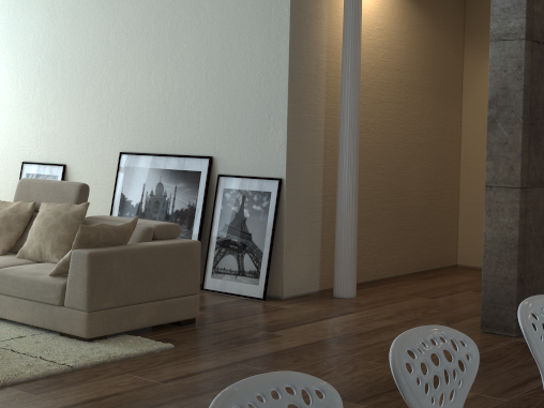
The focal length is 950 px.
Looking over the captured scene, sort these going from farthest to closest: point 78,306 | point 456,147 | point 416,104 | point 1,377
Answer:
point 456,147 → point 416,104 → point 78,306 → point 1,377

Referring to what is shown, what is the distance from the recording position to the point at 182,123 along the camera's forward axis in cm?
845

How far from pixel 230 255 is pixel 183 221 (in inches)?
24.5

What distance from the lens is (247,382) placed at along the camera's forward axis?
6.58ft

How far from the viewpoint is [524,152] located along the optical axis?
6421 millimetres

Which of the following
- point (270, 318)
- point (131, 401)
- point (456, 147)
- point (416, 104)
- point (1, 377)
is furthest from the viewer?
point (456, 147)

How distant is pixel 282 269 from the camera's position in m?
7.79

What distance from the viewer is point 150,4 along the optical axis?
28.4 ft

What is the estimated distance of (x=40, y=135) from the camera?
9.76m

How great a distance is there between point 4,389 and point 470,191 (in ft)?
20.1

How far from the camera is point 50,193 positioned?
7280 mm

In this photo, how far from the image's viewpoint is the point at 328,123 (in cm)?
812

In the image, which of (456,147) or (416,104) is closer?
(416,104)

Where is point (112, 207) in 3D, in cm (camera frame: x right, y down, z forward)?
(-149, 3, 892)

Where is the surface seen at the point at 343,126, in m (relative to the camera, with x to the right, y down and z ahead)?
(0.59, -0.64, 7.84)

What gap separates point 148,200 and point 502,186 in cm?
345

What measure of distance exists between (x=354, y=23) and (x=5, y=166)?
173 inches

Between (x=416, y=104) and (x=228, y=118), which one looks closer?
(x=228, y=118)

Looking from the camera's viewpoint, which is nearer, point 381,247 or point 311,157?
point 311,157

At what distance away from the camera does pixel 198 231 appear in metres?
8.18

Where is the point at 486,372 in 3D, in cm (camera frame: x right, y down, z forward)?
(125, 97, 553)

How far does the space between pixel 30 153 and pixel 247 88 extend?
3028 mm

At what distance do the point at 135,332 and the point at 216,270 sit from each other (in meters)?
1.73
